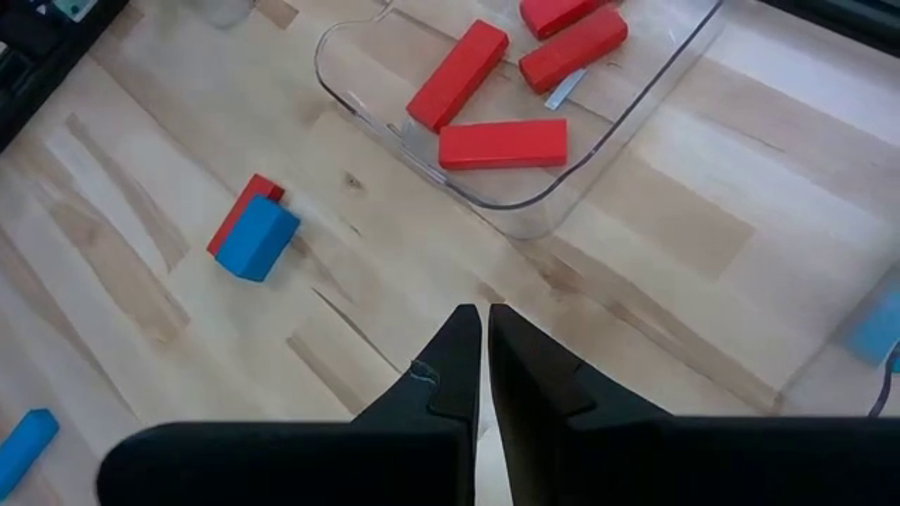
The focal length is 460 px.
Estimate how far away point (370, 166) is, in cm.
36.5
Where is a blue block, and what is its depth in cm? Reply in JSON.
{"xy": [267, 225], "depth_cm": 34.3}
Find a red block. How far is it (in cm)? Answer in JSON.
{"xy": [473, 58], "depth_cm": 34.1}
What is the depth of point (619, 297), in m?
0.29
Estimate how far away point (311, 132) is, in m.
0.39
